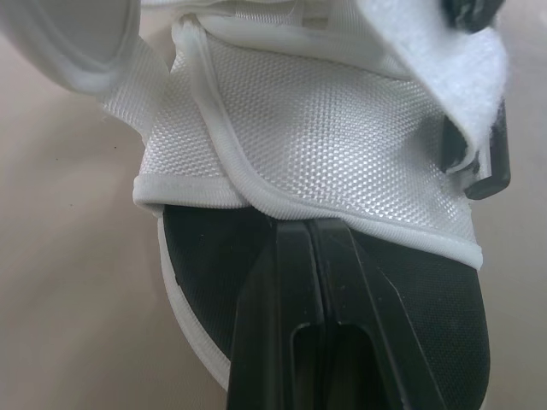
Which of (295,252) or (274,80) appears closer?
(295,252)

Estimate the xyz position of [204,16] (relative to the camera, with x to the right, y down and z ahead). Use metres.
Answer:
(-0.023, -0.062, 0.108)

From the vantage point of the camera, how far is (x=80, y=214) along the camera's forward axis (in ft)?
0.366

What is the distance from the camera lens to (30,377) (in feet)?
0.278

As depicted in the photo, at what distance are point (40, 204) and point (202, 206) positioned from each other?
2.57 inches

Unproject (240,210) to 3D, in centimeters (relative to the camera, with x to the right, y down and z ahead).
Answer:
(-0.9, 0.1, 9.2)

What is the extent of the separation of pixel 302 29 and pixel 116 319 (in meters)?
0.103

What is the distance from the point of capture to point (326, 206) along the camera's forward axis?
0.084 meters

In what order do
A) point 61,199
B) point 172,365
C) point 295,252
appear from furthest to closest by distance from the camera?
point 61,199
point 172,365
point 295,252

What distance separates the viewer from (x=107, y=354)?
88 mm

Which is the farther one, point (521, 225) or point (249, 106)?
point (521, 225)

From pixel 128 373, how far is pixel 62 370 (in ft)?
0.056

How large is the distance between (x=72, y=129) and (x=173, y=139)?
2.71 inches

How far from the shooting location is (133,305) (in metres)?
0.095

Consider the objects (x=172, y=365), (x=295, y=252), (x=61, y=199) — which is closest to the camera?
(x=295, y=252)

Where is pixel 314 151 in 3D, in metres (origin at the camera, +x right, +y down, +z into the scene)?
(0.011, -0.015, 0.091)

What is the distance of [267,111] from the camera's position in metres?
0.096

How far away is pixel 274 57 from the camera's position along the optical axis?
0.342 feet

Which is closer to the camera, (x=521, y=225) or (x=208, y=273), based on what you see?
(x=208, y=273)

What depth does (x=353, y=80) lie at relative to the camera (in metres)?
0.106

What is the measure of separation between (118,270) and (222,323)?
0.040m

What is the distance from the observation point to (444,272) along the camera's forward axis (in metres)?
0.097

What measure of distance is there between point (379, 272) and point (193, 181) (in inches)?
2.05
